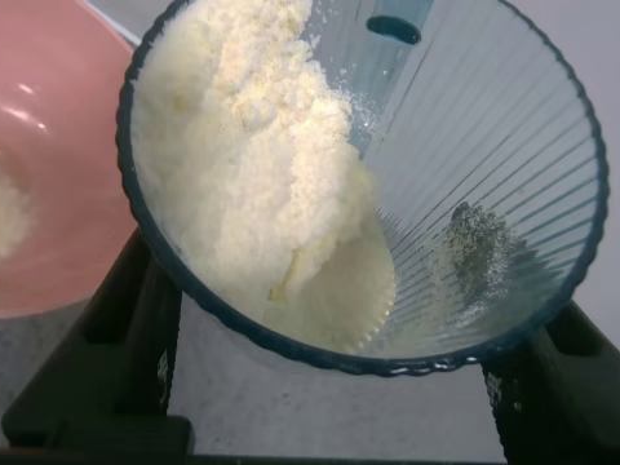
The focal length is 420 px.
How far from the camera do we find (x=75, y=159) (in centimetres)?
21.9

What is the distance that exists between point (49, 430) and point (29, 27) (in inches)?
7.74

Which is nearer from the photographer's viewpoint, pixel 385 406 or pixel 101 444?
pixel 101 444

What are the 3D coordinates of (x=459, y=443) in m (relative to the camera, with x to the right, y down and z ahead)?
(0.166, 0.236, 0.472)

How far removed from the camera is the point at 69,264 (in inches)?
7.32

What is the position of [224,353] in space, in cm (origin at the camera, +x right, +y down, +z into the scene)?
(-5.7, 8.0, 27.5)

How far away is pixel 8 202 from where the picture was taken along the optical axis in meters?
0.199

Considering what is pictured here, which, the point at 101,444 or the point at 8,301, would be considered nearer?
the point at 101,444

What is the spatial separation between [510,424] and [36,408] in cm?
8.8

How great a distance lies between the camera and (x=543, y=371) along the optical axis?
0.077 metres

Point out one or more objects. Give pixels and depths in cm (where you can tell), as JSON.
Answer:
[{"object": "ribbed cup", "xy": [485, 194]}, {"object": "bowl", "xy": [71, 116], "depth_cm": 21.3}]

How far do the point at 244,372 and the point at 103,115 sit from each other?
0.183 m

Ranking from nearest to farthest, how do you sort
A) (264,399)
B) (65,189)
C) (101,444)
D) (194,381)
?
(101,444), (65,189), (194,381), (264,399)

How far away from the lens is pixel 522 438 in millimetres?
83

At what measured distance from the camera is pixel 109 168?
220 millimetres

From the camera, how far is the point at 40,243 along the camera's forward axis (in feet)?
0.652

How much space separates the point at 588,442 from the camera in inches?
2.62
